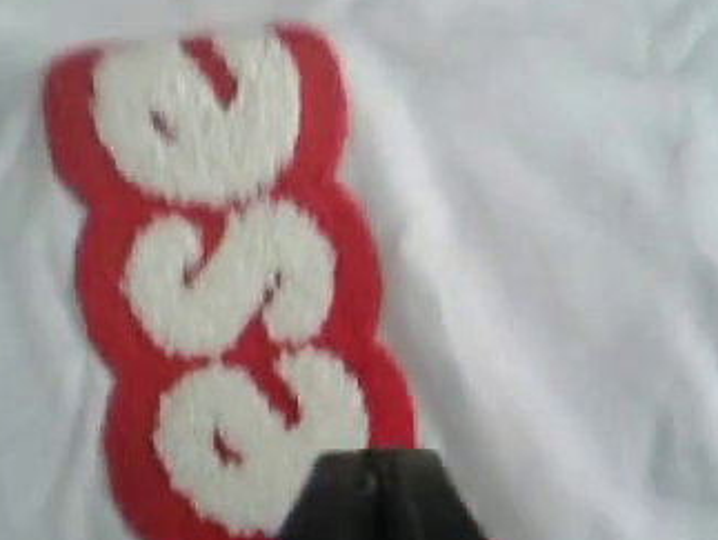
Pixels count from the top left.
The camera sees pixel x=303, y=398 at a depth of 24.2 cm.
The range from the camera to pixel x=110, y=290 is 24.0 cm.
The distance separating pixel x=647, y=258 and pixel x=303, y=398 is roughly 9.1 cm.
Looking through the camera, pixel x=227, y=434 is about 23.7 cm away.
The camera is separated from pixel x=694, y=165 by 27.1 cm.
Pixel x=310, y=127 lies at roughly 25.5 cm from the camera.
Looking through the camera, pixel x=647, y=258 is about 26.5 cm away.
